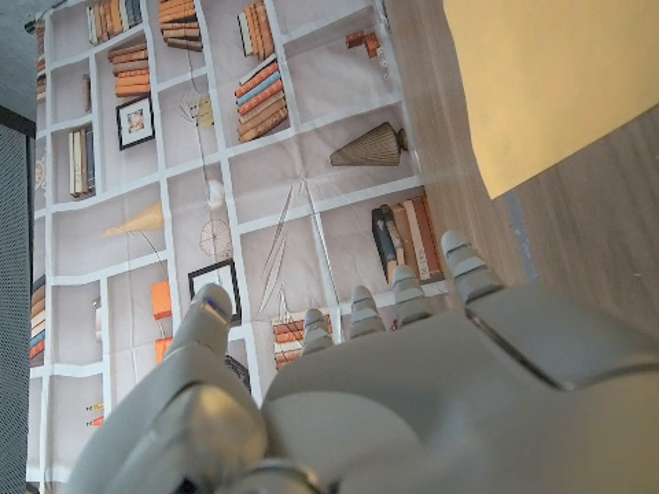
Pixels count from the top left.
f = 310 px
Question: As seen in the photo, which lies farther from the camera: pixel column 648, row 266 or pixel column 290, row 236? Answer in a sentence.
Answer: That's pixel column 290, row 236.

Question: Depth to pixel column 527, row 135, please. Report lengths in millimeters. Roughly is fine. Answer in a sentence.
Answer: I'd estimate 222 mm.

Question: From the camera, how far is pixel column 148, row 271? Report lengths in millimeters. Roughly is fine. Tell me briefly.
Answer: 555 mm from the camera.

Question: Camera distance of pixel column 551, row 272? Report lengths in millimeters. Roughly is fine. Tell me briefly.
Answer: Roughly 230 mm.

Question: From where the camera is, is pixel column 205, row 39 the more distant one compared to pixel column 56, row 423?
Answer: Yes

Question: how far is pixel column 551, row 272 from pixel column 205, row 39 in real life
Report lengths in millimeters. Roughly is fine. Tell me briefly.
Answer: Best guess: 725 mm.

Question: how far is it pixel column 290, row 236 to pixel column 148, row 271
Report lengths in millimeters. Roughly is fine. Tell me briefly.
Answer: 286 mm or so.

